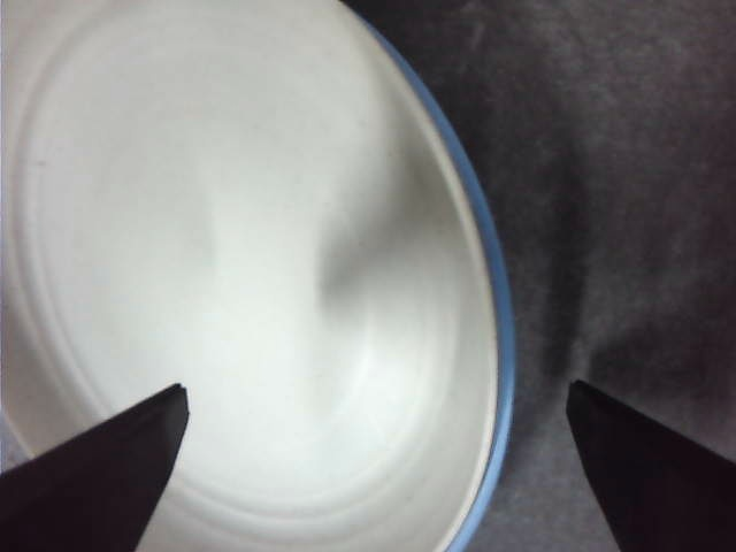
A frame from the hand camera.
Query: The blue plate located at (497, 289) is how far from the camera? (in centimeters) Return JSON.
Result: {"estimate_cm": 12.3}
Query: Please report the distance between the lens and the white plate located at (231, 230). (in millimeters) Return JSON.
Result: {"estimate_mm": 167}
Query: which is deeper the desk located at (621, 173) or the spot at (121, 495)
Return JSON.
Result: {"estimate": "desk located at (621, 173)"}
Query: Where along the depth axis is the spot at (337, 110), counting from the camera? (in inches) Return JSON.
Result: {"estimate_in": 5.3}
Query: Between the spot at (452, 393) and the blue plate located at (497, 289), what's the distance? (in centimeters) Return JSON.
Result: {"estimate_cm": 3.1}
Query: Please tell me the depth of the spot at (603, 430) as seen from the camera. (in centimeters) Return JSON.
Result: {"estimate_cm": 10.5}
